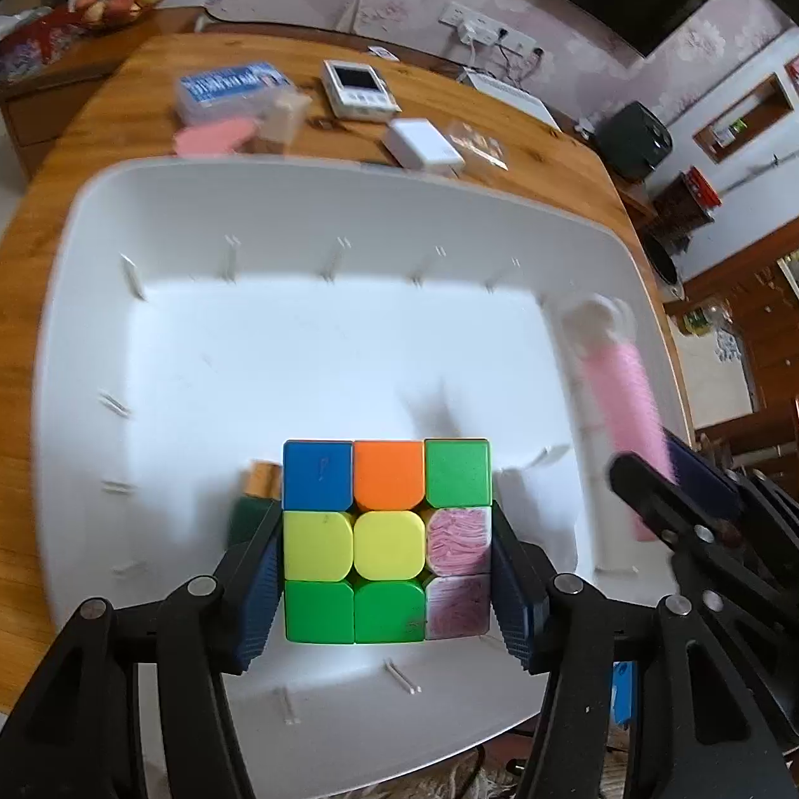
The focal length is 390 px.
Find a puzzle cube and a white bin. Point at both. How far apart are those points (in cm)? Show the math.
Puzzle cube: at (387, 541), depth ≈ 9.2 cm
White bin: at (82, 252), depth ≈ 10.1 cm
Difference in the image plane ≈ 14.2 cm
Depth difference = 10.1 − 9.2 = 0.9 cm
Straight-line distance = √(difference in the image plane² + depth difference²) = √(14.2² + 0.9²) = 14.2 cm
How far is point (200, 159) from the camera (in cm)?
12.0
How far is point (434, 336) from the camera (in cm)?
23.8
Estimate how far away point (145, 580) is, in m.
0.150
